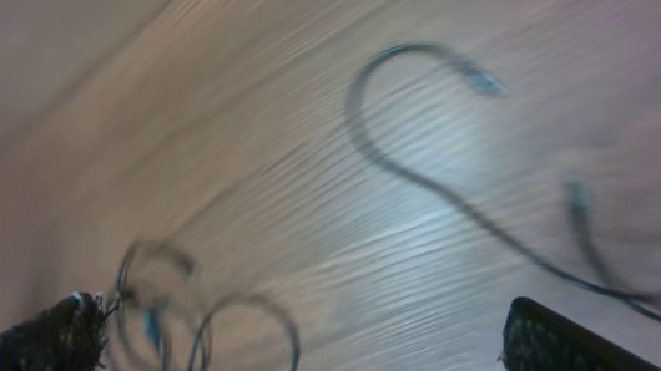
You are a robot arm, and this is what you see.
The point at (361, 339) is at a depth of 412 mm.
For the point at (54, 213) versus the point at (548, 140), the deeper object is the point at (54, 213).
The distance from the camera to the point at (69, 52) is 514 mm.
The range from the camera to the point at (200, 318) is 488 mm.
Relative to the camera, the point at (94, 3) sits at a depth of 456 mm.
